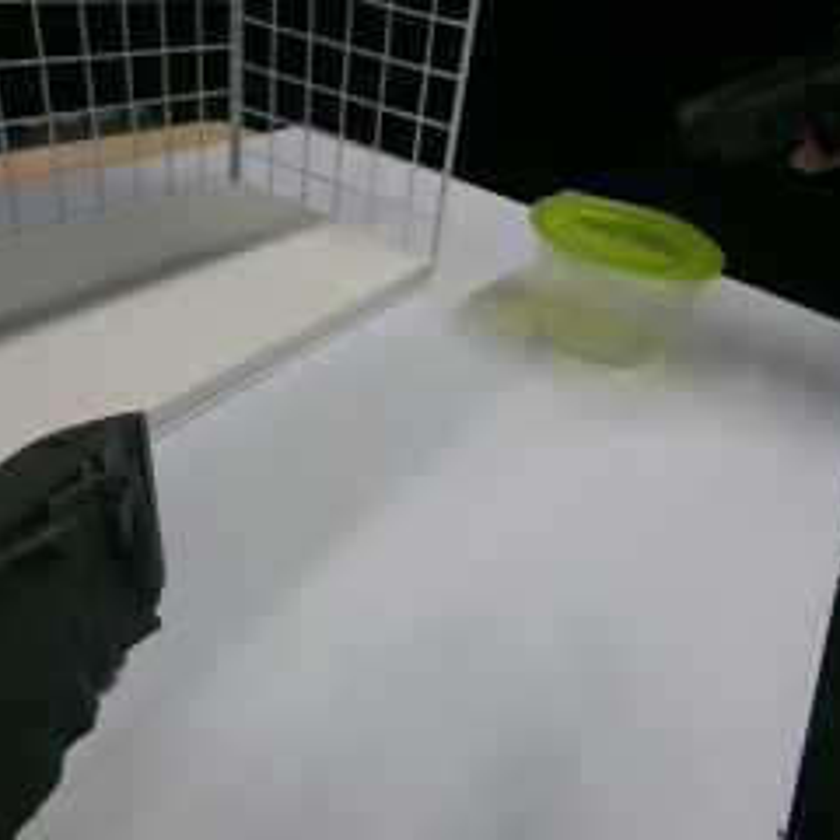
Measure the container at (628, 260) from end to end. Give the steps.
Physical span ≈ 8.2 cm
Opposite edges: (532, 263), (692, 301)
Span in the image = √((692 - 532)² + (301 - 263)²) = 164 px
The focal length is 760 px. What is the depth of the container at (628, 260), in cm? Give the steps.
Depth = focal length × physical span / span in the image = 760 × 8.2 / 164 = 38.0 cm
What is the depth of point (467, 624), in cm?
24.7
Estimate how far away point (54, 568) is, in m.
0.072
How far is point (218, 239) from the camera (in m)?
0.416
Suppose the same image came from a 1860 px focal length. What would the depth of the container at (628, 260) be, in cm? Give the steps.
Depth = focal length × physical span / span in the image = 1860 × 8.2 / 164 = 93.0 cm
